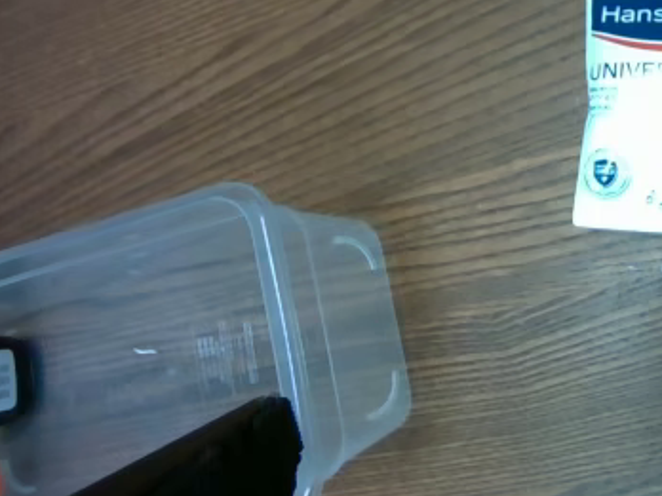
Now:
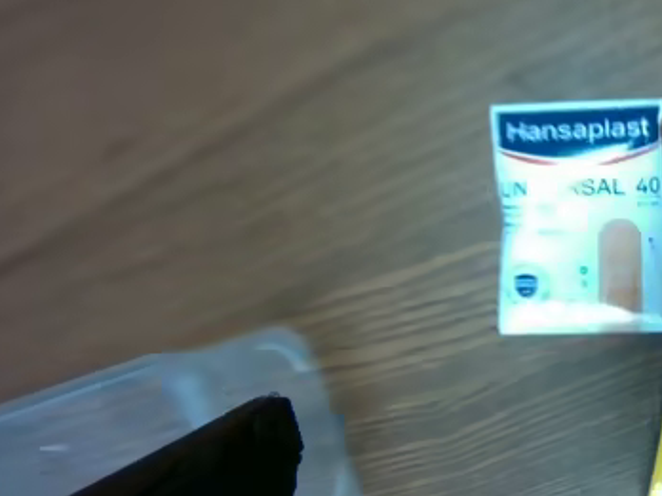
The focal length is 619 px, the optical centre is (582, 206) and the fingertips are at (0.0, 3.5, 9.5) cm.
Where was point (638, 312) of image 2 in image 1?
out of view
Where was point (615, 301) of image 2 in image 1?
out of view
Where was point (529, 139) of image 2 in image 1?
[623, 22]
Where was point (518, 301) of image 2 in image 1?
[594, 189]
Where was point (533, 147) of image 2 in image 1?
[626, 29]
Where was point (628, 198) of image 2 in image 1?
out of view
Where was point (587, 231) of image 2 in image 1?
out of view
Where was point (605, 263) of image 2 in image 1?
out of view
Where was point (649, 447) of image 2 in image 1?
out of view
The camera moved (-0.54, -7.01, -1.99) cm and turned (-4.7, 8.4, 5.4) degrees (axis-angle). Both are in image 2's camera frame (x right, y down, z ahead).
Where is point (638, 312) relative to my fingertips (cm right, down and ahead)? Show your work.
Same point in image 1: out of view, so can't triangulate
Depth ≈ 28.0 cm
Right of the camera = (x - centre x) × depth / focal length = (638 - 582) × 28.0 / 619 = 2.5 cm
Down from the camera = (y - centre y) × depth / focal length = (312 - 206) × 28.0 / 619 = 4.8 cm
From the fingertips = (right, down, depth) - fingertips = (2.5, 4.8, 28.0) - (0.0, 3.5, 9.5) = (2.5, 1.3, 18.5) cm
Is that point where the fingertips would close? no
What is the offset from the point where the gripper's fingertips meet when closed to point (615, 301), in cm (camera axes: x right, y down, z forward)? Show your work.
Same point in image 1: out of view, so can't triangulate
Depth ≈ 27.8 cm
Right of the camera = (x - centre x) × depth / focal length = (615 - 582) × 27.8 / 619 = 1.5 cm
Down from the camera = (y - centre y) × depth / focal length = (301 - 206) × 27.8 / 619 = 4.3 cm
From the fingertips = (right, down, depth) - fingertips = (1.5, 4.3, 27.8) - (0.0, 3.5, 9.5) = (1.5, 0.8, 18.3) cm
Is that point where the fingertips would close? no
